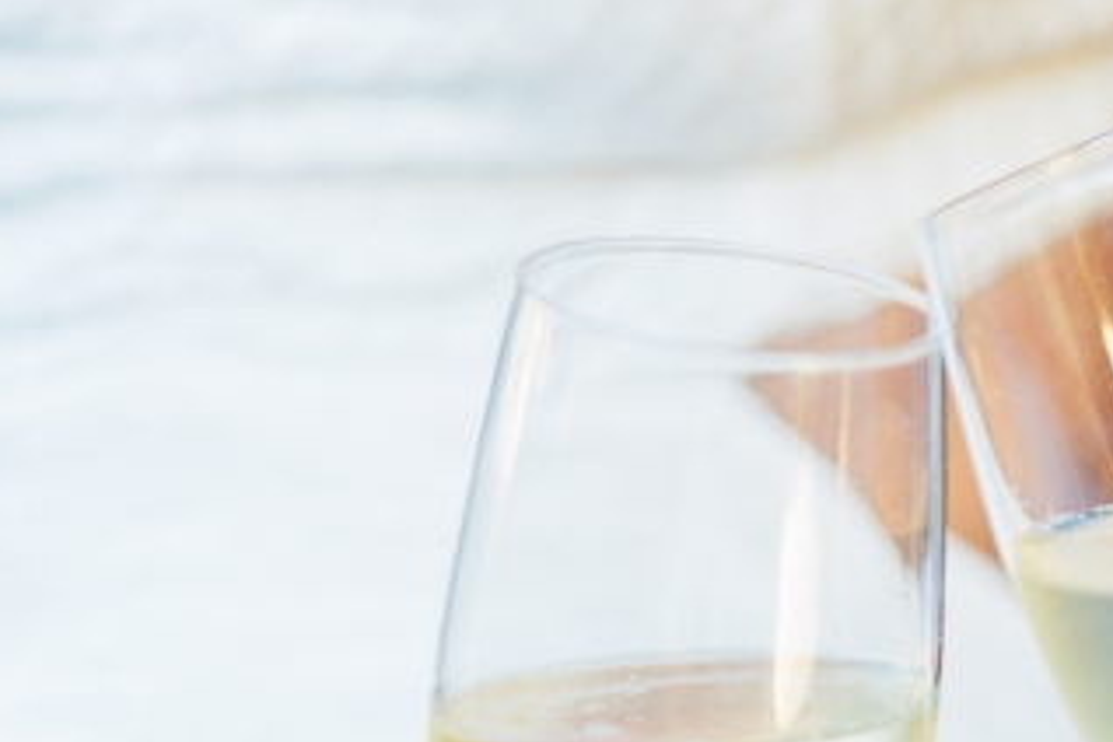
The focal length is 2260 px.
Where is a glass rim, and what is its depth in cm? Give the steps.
Location: (740, 351)
Edge pixels: (519, 271), (943, 337)
Size in pixels = sqrt((943 - 519)^2 + (337 - 271)^2) = 429 px
Real size: about 5.5 cm
Depth = focal length * real size / size in pixels = 2260 * 5.5 / 429 = 29.0 cm
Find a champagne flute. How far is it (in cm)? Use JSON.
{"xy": [684, 698], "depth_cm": 28.5}
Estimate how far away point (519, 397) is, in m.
0.285
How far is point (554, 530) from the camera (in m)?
0.284
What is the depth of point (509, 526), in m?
0.285
